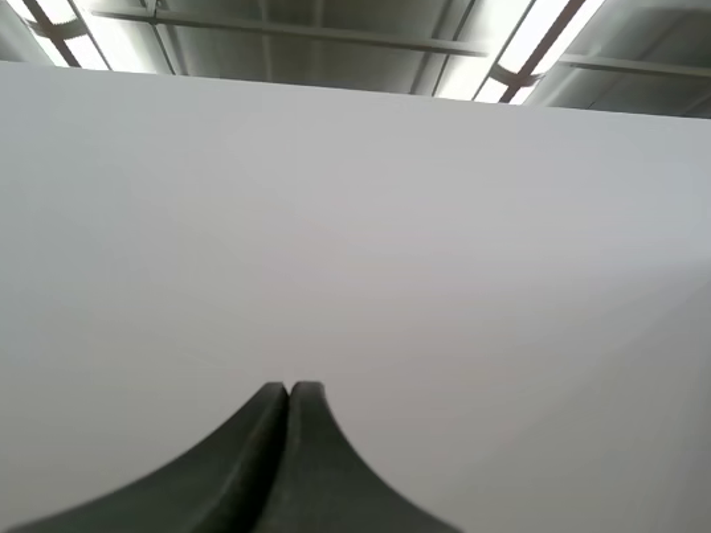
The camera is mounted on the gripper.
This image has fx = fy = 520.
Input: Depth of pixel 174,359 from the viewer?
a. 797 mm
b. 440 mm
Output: b
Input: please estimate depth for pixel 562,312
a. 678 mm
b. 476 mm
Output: b
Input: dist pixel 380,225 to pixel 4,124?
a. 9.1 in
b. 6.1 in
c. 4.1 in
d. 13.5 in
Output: d
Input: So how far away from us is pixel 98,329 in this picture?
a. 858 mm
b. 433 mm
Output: b
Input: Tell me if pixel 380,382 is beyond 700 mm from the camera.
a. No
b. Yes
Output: a
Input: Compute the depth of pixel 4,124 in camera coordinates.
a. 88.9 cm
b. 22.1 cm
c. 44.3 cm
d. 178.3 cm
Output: c
